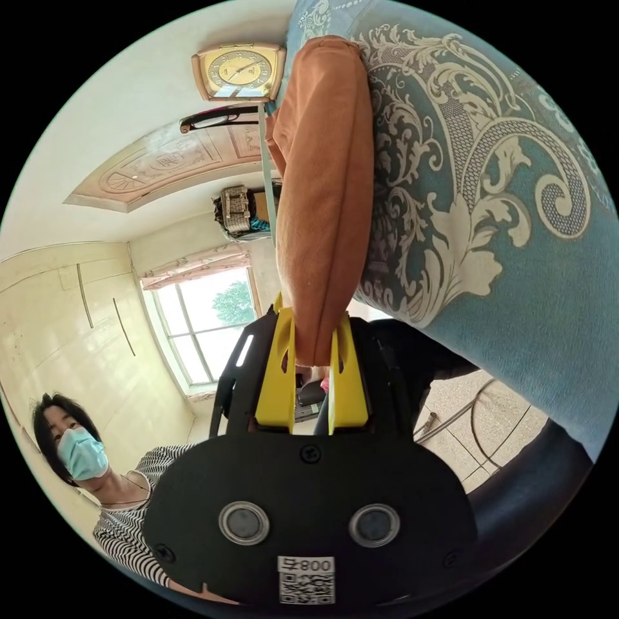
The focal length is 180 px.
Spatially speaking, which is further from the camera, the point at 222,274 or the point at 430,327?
the point at 222,274

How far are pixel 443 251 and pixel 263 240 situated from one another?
135.89 inches

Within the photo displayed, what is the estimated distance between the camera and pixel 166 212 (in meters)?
2.065

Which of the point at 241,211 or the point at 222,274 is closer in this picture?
the point at 241,211

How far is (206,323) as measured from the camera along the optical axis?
3719 millimetres

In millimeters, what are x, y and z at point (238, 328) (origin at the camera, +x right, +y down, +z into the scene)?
(-1671, 312, 3866)

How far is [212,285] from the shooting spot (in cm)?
343.0

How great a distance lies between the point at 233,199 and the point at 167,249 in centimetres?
193.6

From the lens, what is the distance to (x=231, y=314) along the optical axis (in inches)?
148.00

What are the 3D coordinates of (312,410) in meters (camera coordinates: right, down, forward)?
(0.000, 2.312, 4.017)

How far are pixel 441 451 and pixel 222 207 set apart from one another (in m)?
3.332

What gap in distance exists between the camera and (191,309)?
3.509 m

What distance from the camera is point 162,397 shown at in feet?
9.999

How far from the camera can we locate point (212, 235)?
9.514 feet

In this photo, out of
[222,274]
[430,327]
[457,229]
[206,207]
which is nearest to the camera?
[457,229]

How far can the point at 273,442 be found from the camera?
0.047 m

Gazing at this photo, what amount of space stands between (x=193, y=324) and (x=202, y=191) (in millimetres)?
2896

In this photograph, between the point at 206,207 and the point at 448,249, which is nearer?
the point at 448,249

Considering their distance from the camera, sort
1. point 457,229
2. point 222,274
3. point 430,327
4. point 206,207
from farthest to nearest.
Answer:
point 222,274 > point 206,207 > point 430,327 > point 457,229

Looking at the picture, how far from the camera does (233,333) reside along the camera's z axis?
394.9 centimetres

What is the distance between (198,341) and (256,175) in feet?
12.303

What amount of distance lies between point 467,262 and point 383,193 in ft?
0.464

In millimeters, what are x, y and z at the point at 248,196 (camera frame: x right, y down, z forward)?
(-902, -1657, 2151)
